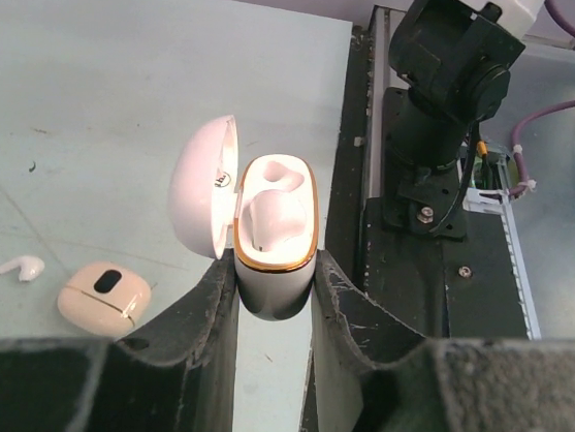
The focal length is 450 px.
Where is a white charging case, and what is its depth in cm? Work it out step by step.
Pixel: (266, 206)
Opposite edges: (185, 145), (313, 273)
Size in pixels = √((313 - 185)² + (273 - 145)²) = 181 px
Real size ≈ 4.8 cm
Depth = focal length · real size / size in pixels = 450 · 4.8 / 181 = 11.9 cm
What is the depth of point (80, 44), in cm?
49.9
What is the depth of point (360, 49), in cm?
58.0
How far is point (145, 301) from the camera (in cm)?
28.8
